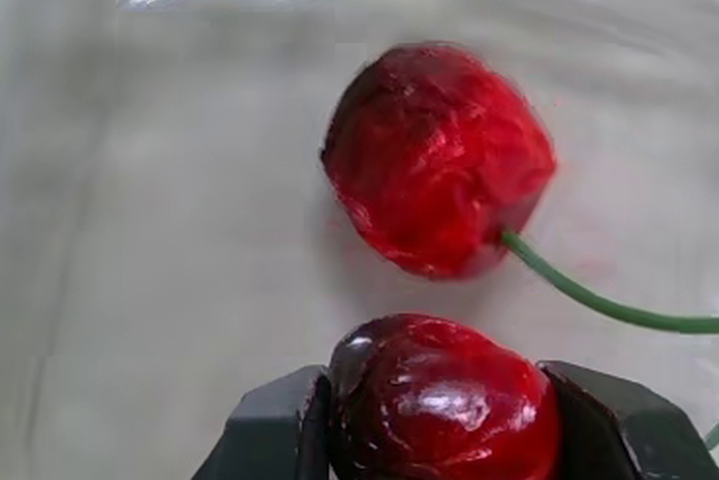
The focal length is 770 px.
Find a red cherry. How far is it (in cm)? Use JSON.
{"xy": [437, 153], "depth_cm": 10.3}
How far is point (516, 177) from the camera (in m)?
0.108
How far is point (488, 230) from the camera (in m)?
0.107
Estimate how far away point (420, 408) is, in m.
0.085
